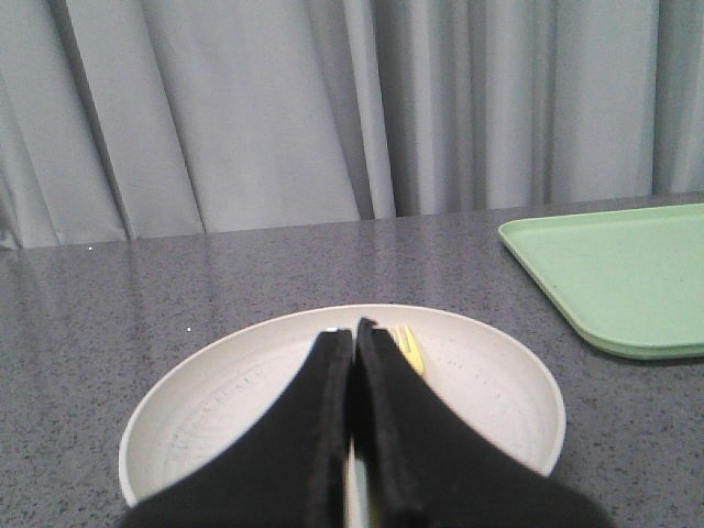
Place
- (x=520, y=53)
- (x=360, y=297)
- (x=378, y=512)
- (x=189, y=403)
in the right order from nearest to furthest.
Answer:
(x=378, y=512), (x=189, y=403), (x=360, y=297), (x=520, y=53)

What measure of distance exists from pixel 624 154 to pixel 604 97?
0.07 metres

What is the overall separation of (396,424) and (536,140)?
0.63 meters

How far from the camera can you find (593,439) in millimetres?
253

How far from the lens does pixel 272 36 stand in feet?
1.94

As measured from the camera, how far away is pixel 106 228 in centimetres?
66.5

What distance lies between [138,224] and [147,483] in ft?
1.59

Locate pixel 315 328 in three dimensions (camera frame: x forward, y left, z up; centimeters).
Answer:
(34.9, 2.4, -5.8)

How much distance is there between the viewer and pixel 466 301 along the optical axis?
0.41 meters

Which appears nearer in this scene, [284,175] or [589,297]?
[589,297]

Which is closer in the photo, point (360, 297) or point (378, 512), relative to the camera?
point (378, 512)

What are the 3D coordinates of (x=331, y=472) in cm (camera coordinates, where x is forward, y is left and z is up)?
(6.9, 0.3, -2.9)

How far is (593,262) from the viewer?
0.45m

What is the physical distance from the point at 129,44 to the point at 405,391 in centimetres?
60.6

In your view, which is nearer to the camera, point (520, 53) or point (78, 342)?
point (78, 342)

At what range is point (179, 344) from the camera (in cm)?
38.5

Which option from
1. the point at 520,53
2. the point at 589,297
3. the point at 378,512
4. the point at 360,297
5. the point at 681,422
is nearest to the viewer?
the point at 378,512

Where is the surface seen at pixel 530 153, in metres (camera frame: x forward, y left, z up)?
(0.645, -0.212, 0.103)

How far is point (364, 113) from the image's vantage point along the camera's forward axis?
613 millimetres

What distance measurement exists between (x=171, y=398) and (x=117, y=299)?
0.23 meters

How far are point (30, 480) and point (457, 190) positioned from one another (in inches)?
20.88

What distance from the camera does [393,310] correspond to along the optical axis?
348mm

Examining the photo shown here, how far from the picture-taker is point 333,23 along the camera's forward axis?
0.60 metres
